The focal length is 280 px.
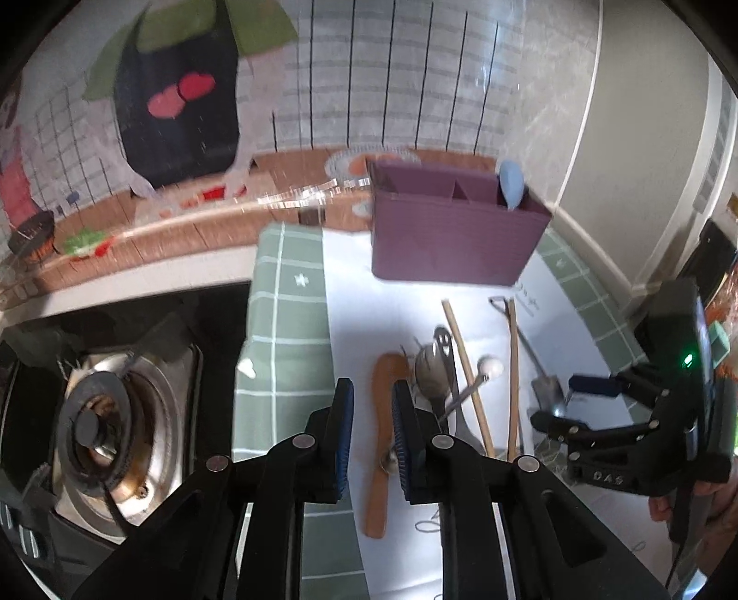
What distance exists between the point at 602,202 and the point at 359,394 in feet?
1.360

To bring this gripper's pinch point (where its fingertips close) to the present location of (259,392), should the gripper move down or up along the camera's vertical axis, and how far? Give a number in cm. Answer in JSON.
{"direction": "down", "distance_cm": 2.8}

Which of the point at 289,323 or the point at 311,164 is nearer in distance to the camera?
the point at 289,323

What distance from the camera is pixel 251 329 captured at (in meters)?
0.232

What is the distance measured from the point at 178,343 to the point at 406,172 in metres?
0.281

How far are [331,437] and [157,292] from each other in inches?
12.69

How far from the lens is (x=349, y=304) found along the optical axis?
27.8cm

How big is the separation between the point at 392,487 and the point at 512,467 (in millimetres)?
133

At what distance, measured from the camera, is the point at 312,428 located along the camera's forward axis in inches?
3.33

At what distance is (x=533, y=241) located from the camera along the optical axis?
259mm

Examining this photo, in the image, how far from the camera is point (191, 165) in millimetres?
251

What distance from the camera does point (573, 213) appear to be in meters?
0.349

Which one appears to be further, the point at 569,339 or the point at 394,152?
the point at 394,152

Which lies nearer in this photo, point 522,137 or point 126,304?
point 126,304

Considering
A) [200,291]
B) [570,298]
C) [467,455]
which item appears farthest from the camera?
[570,298]

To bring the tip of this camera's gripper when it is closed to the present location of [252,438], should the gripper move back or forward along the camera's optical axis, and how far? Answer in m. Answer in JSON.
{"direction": "forward", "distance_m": 0.047}

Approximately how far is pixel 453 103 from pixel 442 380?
303 millimetres

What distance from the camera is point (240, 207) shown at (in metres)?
0.305

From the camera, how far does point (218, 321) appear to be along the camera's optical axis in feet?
0.830

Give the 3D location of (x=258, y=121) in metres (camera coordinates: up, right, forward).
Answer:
(0.204, -0.120, 0.238)

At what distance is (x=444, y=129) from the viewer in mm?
280

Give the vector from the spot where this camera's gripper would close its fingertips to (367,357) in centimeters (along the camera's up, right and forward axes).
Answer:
(-0.4, -0.2, 10.9)

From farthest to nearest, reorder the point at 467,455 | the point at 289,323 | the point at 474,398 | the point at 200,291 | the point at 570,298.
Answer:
1. the point at 570,298
2. the point at 200,291
3. the point at 289,323
4. the point at 474,398
5. the point at 467,455

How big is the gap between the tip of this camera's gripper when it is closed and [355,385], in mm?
95

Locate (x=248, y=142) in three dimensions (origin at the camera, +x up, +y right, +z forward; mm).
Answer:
(188, -134, 253)

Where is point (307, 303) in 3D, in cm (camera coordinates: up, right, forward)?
(0.9, -5.9, 26.7)

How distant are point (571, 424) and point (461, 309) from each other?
163mm
